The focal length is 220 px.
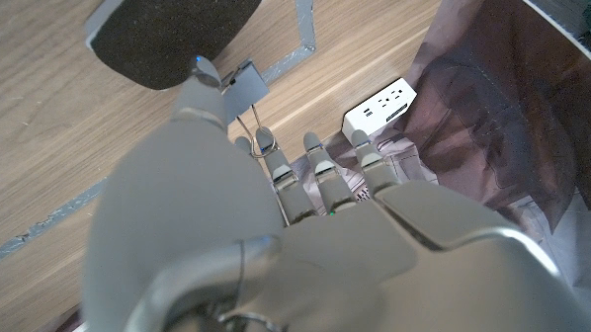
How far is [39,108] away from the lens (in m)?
0.155

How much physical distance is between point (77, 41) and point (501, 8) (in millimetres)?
678

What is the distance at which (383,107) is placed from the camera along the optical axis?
437 millimetres

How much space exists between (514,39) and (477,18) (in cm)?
8.2

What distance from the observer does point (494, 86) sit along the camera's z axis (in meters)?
0.477

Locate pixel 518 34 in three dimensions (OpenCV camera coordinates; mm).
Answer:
(435, -237, 445)

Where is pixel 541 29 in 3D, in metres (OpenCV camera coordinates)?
(0.450, -0.231, 0.419)

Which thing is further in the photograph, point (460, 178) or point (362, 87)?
point (460, 178)

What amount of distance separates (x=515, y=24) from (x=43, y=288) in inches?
37.63

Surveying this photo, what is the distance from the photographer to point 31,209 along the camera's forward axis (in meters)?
0.220

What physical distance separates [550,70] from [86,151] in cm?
71.0

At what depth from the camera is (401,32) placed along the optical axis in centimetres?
32.8

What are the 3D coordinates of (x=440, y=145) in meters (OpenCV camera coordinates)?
(0.313, -0.040, 0.486)

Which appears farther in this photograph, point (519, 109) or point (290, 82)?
point (519, 109)

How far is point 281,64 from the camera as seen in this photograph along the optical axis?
0.249 m

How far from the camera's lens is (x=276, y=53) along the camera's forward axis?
0.233 m

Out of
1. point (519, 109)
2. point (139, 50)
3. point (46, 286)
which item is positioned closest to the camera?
point (139, 50)

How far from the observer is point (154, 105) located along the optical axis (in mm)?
203

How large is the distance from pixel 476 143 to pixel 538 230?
0.571 feet

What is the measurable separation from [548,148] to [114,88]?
2.232ft

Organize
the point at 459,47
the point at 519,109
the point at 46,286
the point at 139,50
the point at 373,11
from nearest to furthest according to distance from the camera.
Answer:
the point at 139,50, the point at 373,11, the point at 46,286, the point at 519,109, the point at 459,47

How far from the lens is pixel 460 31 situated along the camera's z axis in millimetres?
506

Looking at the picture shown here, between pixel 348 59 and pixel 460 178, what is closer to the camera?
pixel 348 59
